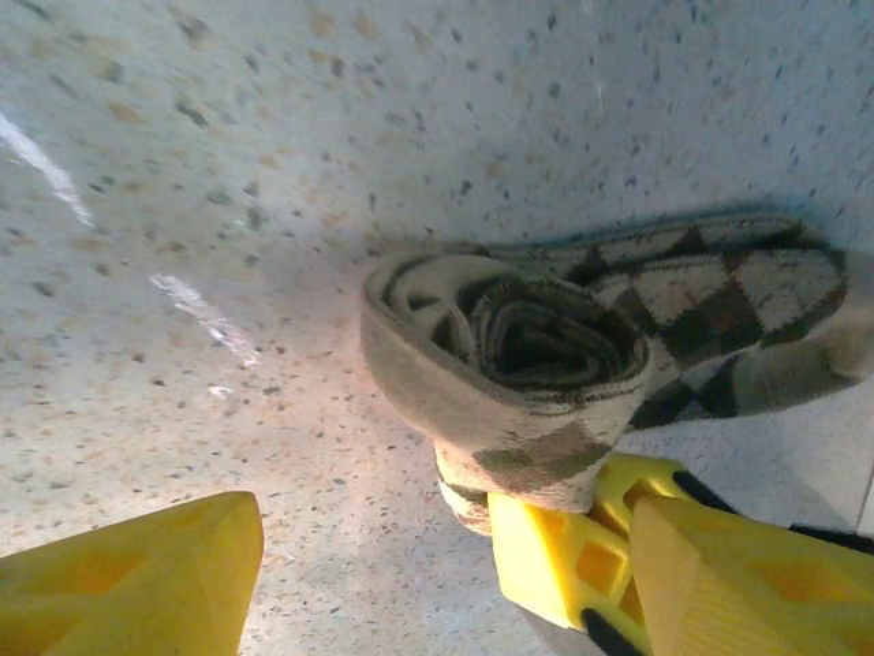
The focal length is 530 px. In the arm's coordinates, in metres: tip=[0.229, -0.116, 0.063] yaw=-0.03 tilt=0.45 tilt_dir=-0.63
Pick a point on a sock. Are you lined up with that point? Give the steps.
Sock: pixel (508, 358)
Going straight down, the gripper lands at: (405, 430)
Error right in the picture ≈ 0.027 m
Error up in the picture ≈ 0.003 m
Picture right, in the arm's axes = (cos(yaw), sin(yaw)) = (cos(-0.03), sin(-0.03)) = (1.000, -0.030)
Picture up, in the arm's axes = (-sin(yaw), cos(yaw)) = (0.030, 1.000)
Move = error right * picture right + error up * picture up = 0.027 * (1.000, -0.030) + 0.003 * (0.030, 1.000) = (0.027, 0.002) m
Goal = tip + move = (0.229, -0.116) + (0.027, 0.002) = (0.256, -0.114) m
Length of the move = sqrt(0.027^2 + 0.002^2) = 0.027 m
Lined up (within 0.02 m)? 0.027 >= 0.02, so no
